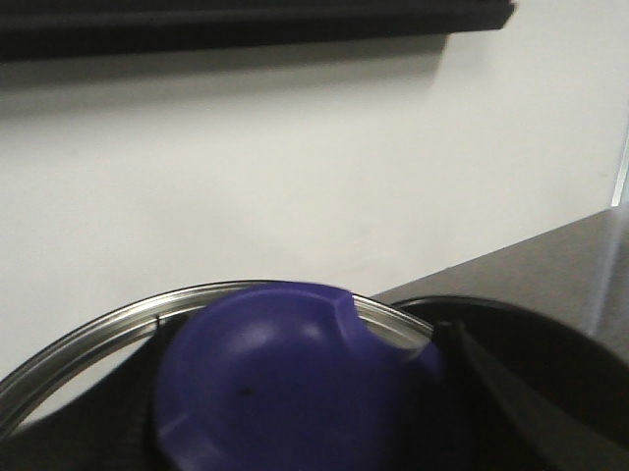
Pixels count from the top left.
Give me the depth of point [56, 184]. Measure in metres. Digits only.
0.349
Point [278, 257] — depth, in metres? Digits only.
0.482
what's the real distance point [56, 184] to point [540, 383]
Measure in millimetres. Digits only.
361
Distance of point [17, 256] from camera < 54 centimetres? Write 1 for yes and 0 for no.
1
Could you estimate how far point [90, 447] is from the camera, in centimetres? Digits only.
6.2
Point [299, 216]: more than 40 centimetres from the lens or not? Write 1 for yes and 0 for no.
1
